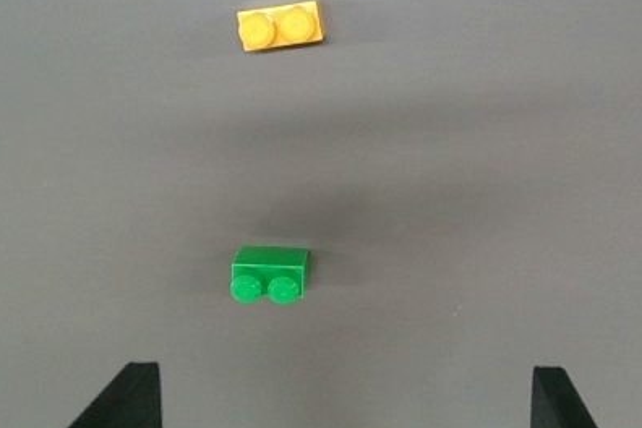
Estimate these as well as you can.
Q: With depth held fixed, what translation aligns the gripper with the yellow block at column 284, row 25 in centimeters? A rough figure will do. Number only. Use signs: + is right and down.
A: -7, -12
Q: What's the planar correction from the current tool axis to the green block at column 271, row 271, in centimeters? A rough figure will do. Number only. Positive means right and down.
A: -9, 8
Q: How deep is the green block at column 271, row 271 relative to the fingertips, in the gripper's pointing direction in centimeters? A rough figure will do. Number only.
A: 37
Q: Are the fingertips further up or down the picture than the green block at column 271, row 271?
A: down
